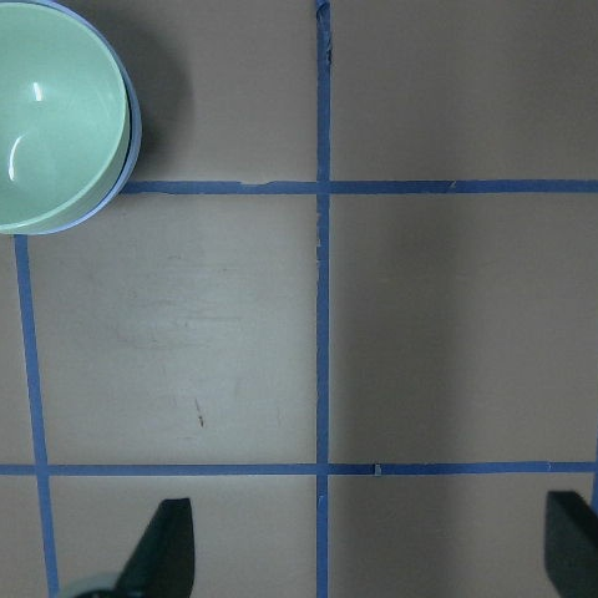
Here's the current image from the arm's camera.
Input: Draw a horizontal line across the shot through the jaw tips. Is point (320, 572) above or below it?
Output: below
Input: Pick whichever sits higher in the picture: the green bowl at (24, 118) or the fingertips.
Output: the green bowl at (24, 118)
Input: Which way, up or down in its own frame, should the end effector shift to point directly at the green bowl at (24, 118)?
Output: up
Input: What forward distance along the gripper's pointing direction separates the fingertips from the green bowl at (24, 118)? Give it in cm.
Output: ~29.0 cm
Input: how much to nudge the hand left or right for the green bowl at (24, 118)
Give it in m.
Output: 0.236 m left
